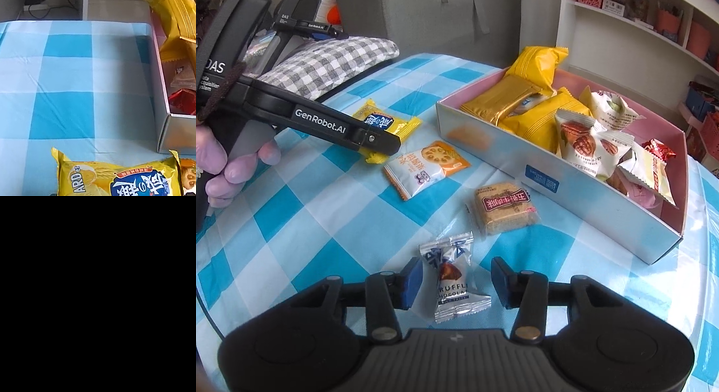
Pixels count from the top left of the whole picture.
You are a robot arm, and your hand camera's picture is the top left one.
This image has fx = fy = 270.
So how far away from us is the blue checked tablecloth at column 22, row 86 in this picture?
26.3 centimetres
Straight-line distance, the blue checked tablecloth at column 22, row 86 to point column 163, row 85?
13.8 centimetres
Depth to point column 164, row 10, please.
27.5 centimetres
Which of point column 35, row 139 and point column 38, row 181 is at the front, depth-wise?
point column 38, row 181
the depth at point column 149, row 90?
26.8 centimetres
